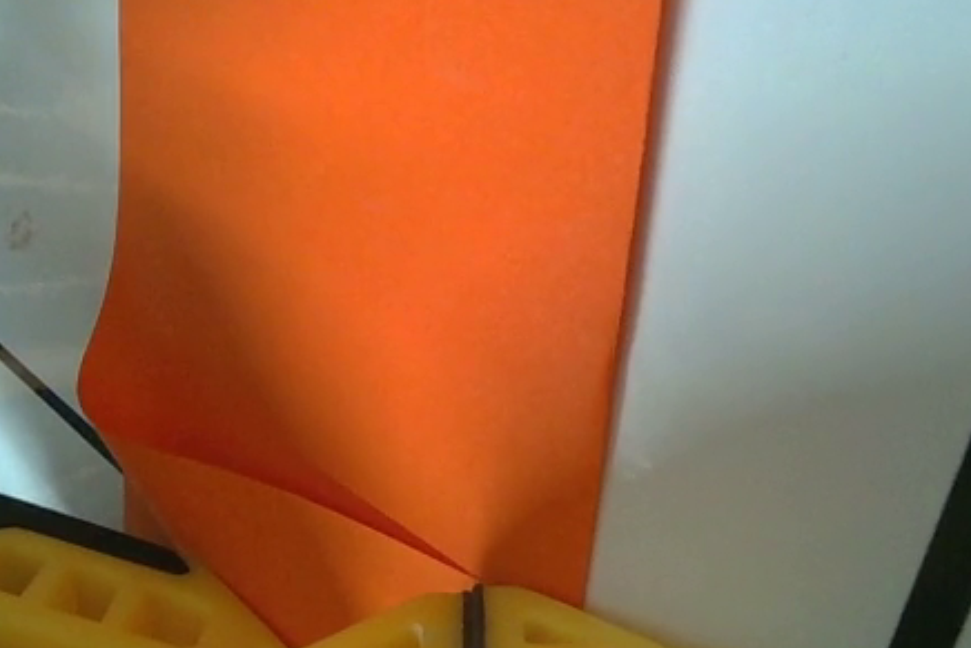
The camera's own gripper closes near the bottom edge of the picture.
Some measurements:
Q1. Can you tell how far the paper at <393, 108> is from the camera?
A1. 9.5 centimeters

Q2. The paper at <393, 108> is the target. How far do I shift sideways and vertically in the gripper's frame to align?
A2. left: 0.9 centimeters, up: 5.0 centimeters

